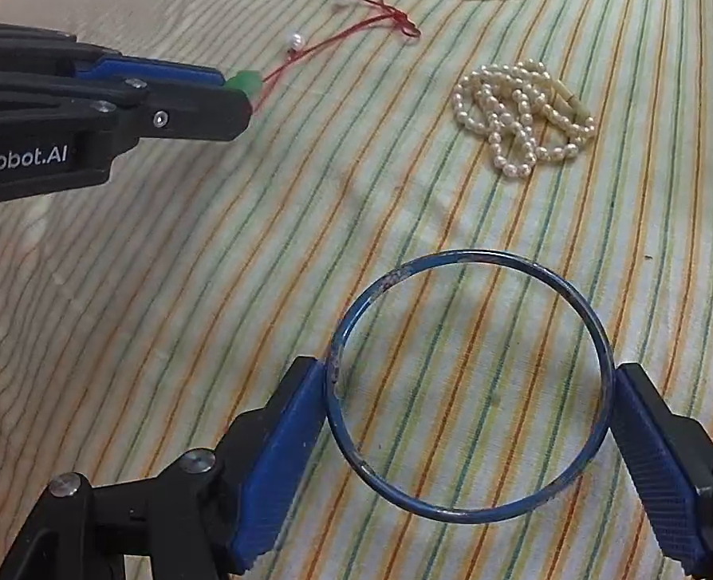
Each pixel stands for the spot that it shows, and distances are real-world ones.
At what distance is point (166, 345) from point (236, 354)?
1.04 inches

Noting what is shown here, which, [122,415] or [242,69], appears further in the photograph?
[242,69]

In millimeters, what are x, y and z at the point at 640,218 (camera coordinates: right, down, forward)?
(86, -21, 130)

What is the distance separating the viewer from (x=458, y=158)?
0.506ft

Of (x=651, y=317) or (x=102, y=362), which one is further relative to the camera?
(x=102, y=362)

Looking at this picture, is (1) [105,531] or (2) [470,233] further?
(2) [470,233]

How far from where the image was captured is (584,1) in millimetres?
177

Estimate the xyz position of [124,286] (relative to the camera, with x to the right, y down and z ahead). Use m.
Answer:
(-0.085, 0.001, 0.163)

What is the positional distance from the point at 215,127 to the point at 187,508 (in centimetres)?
12.3

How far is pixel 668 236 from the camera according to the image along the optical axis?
0.126 m

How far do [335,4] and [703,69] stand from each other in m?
0.171

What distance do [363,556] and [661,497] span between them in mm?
74

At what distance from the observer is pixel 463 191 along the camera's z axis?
0.487 feet

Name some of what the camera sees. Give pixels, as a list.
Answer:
- pearl strand (523, 127)
- blue bangle (469, 386)

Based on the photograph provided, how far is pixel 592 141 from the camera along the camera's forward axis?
14.6 centimetres

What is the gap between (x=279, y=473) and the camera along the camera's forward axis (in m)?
0.087

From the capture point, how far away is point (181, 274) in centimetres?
15.9

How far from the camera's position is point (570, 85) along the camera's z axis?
0.157 meters
